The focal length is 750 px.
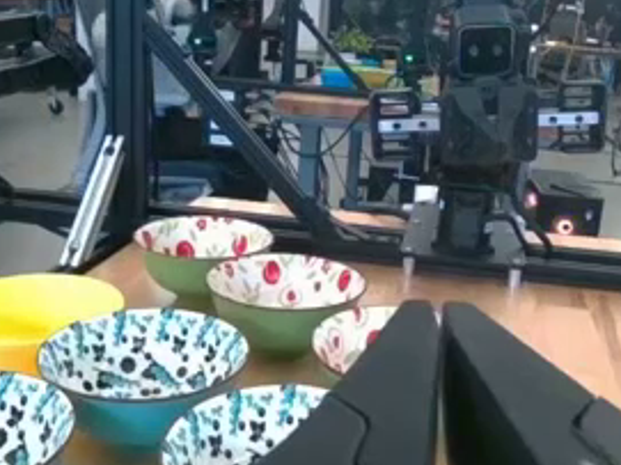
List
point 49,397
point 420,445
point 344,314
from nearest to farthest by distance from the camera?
point 420,445
point 49,397
point 344,314

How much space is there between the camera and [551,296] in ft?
2.56

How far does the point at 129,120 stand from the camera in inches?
35.13

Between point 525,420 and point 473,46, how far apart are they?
0.56 m

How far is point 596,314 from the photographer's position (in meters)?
0.74

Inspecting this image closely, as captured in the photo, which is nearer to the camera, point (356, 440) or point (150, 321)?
point (356, 440)

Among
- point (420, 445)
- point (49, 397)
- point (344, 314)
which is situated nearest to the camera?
point (420, 445)

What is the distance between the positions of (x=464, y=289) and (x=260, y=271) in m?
0.24

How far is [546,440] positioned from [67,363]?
1.554ft

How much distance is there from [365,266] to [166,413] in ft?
1.42

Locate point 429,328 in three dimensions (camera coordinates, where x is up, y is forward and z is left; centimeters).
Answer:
(-1.2, 9.3, -1.5)

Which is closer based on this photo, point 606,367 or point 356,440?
point 356,440

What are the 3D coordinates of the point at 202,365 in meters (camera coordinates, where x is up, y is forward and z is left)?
(-0.092, 0.527, 0.074)

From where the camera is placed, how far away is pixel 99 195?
856 mm

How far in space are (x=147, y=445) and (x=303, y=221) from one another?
468 mm

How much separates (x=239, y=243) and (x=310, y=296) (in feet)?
0.46

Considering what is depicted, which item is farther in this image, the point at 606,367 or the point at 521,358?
the point at 606,367

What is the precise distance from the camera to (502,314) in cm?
72.9

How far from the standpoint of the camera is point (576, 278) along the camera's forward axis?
823mm

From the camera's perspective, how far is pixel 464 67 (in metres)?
0.60

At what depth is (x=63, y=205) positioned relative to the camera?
97.5 centimetres

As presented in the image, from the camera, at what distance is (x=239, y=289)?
0.67 meters

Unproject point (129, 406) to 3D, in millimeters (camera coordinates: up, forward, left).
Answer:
(-99, 434, 102)
